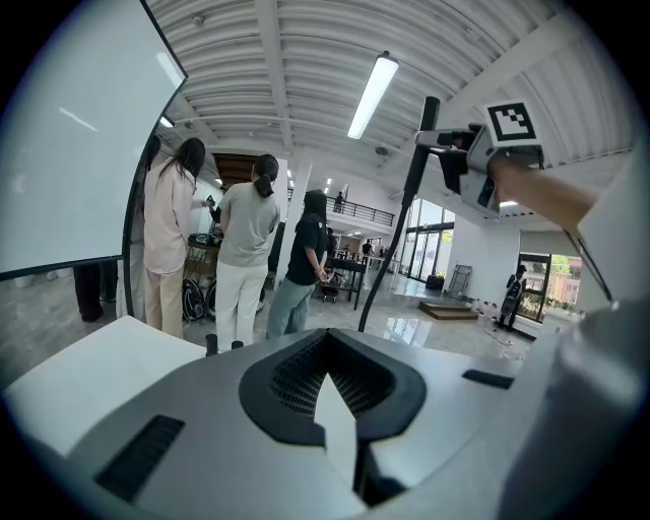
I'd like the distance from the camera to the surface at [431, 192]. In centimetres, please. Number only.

287

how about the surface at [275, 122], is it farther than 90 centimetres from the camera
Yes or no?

yes

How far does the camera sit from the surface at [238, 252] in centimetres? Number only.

87

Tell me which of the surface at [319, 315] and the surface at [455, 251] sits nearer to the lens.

surface at [319, 315]

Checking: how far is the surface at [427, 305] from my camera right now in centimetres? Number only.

300

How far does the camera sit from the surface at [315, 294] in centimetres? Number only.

291

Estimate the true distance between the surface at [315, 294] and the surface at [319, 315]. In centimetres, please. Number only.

78

